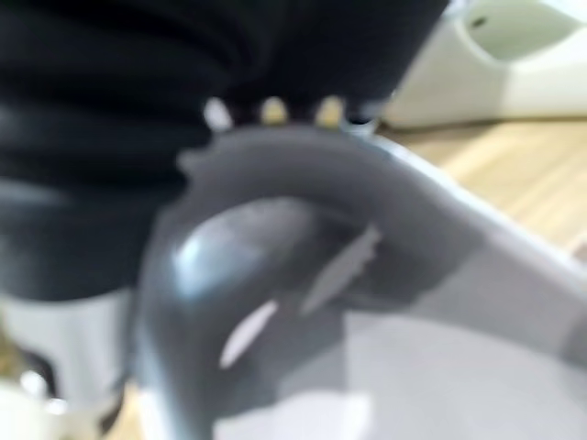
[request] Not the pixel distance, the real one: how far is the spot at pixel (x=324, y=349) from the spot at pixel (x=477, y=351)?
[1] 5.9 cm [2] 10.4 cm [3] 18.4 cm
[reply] 1
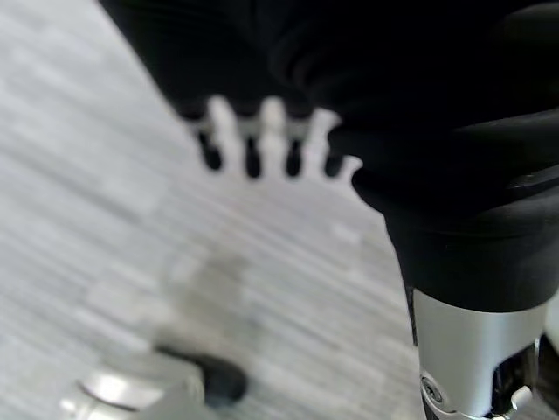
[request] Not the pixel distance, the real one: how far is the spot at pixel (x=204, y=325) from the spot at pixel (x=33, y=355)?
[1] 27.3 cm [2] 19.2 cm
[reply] 1
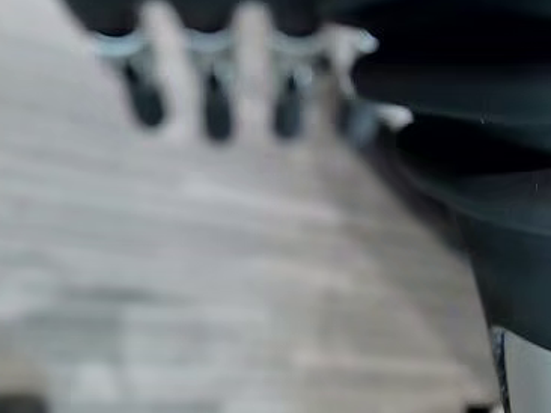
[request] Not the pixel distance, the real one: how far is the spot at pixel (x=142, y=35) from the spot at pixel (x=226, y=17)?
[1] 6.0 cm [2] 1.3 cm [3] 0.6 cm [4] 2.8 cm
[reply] 4
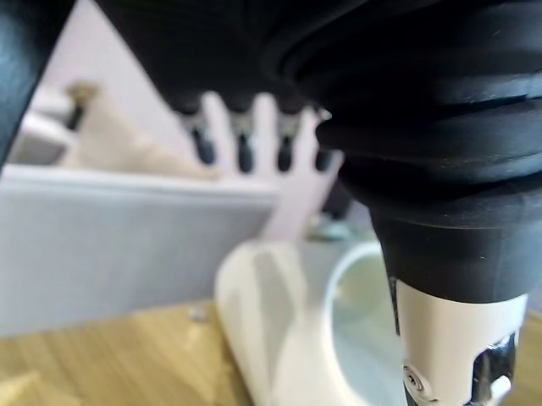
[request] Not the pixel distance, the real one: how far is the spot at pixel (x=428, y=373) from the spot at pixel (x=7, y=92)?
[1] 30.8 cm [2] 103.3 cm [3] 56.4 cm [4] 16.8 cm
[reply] 4
